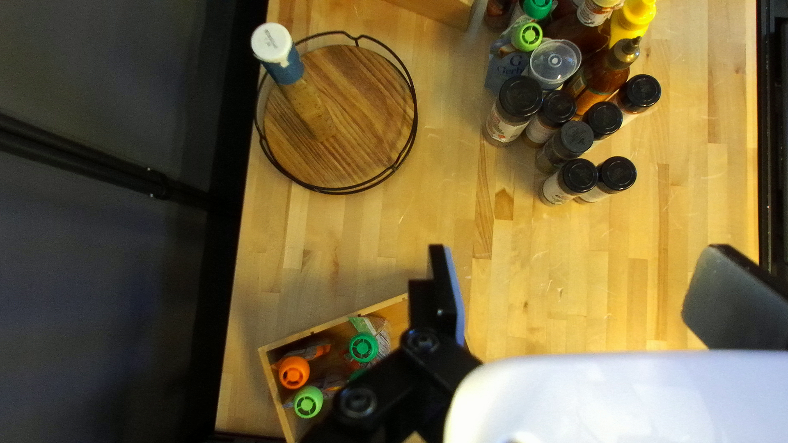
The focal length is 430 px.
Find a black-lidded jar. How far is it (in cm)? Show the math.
Position in the image: (570, 142)
Endpoints: (553, 135), (573, 158)
Apparent size = √((573 - 553)² + (158 - 135)²) = 30 px
Real size ≈ 3.9 cm
Depth = focal length × real size / apparent size = 430 × 3.9 / 30 = 55.9 cm
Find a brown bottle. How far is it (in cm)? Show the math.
Position in the image: (600, 77)
Endpoints: (593, 55), (618, 88)
Apparent size = √((618 - 593)² + (88 - 55)²) = 41 px
Real size ≈ 5.3 cm
Depth = focal length × real size / apparent size = 430 × 5.3 / 41 = 55.6 cm
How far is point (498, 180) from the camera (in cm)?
65.2
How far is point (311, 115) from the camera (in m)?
0.550
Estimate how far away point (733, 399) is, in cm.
7.2
